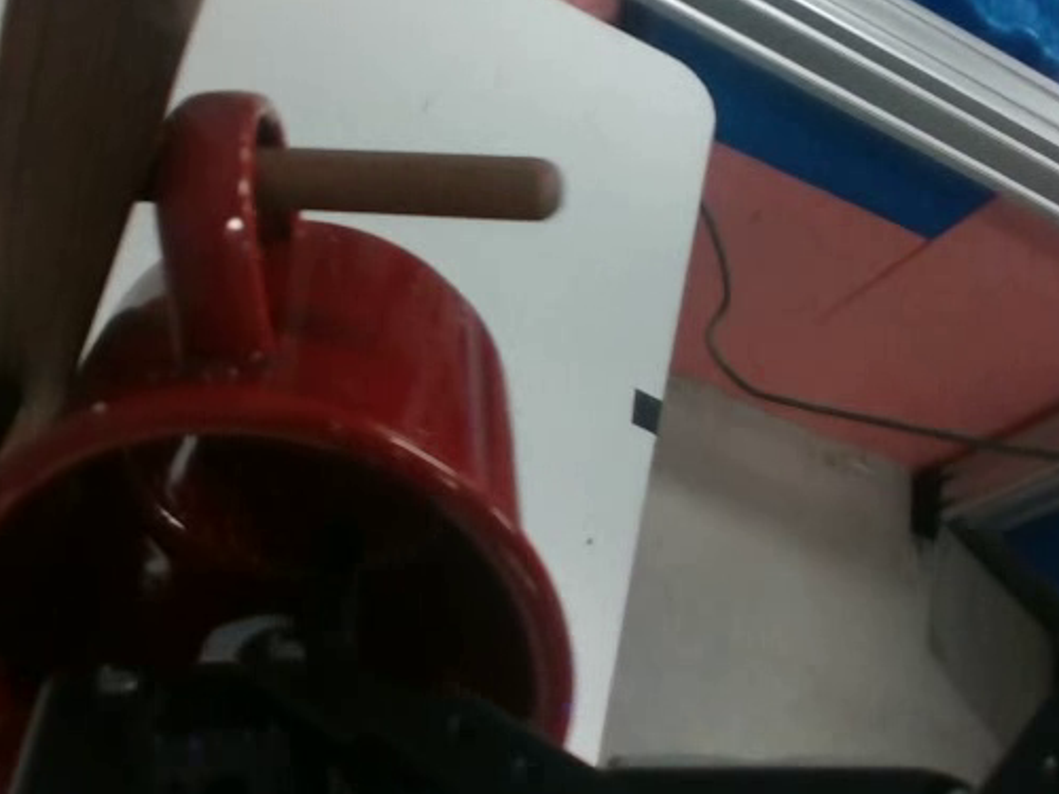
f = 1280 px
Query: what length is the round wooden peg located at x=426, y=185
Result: 0.046m.
